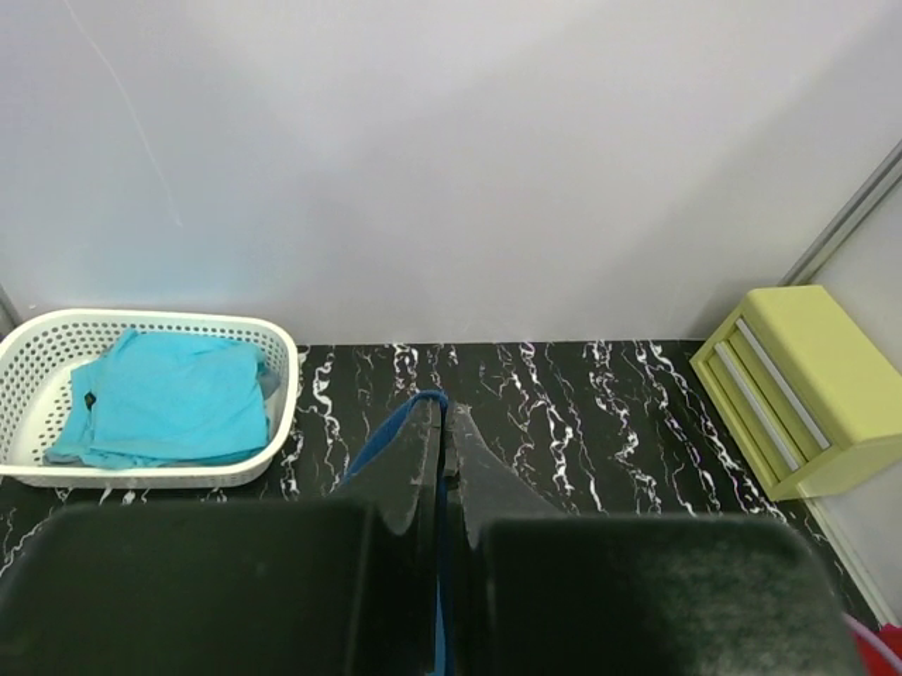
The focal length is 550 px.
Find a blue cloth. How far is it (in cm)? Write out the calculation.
Location: (176, 395)
Opposite edges: (72, 399), (262, 399)
Size in the image = 262 - 72 = 190 px
Actual size ≈ 23.8 cm
Depth = focal length × actual size / size in the image = 550 × 23.8 / 190 = 68.9 cm
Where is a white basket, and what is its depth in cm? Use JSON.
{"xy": [38, 355], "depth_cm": 70.1}
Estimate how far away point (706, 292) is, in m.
0.945
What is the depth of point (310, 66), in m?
0.543
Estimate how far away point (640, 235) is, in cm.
81.1
